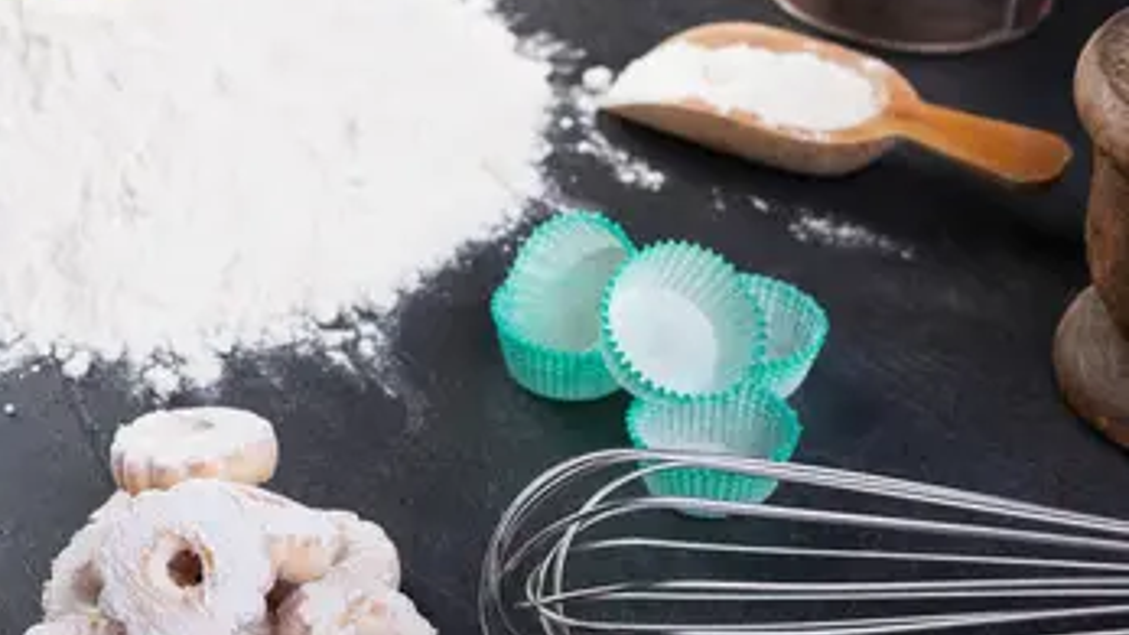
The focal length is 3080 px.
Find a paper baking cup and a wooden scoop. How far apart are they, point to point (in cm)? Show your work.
Paper baking cup: at (561, 307), depth ≈ 87.6 cm
Wooden scoop: at (850, 141), depth ≈ 92.3 cm
Difference across the image ≈ 10.6 cm
Depth difference = 92.3 - 87.6 = 4.7 cm
Total distance = √(difference across the image² + depth difference²) = √(10.6² + 4.7²) = 11.6 cm
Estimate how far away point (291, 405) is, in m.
0.868
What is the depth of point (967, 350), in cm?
87.4
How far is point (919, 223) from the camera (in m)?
0.922
